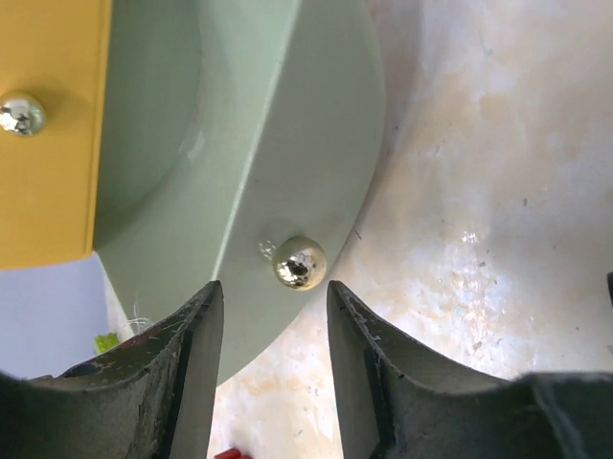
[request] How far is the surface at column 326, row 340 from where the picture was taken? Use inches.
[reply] Around 9.5 inches.
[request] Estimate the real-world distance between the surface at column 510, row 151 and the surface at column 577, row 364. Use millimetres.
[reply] Close to 77 millimetres.
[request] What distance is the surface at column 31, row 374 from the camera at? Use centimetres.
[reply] Depth: 64.8 centimetres.
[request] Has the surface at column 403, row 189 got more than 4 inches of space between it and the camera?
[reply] Yes.
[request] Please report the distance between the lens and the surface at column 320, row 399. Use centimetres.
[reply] Its depth is about 25.1 centimetres.
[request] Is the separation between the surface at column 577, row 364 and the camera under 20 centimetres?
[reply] Yes.
